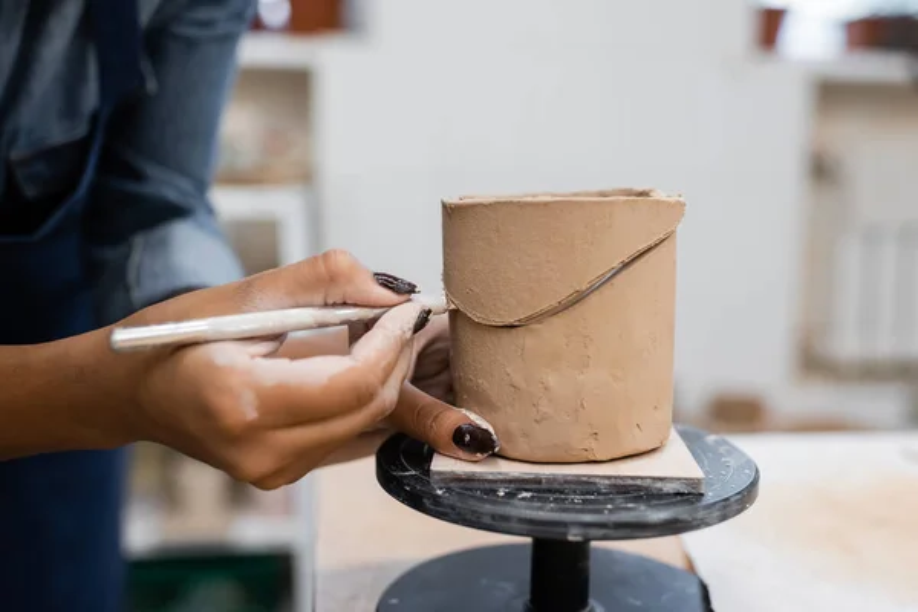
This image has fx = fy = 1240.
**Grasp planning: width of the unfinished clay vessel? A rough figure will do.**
about 97 millimetres

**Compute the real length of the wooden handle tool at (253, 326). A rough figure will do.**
about 131 millimetres

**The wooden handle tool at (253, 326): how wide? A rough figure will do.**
about 8 millimetres

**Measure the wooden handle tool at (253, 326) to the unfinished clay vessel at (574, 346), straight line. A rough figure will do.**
about 145 millimetres

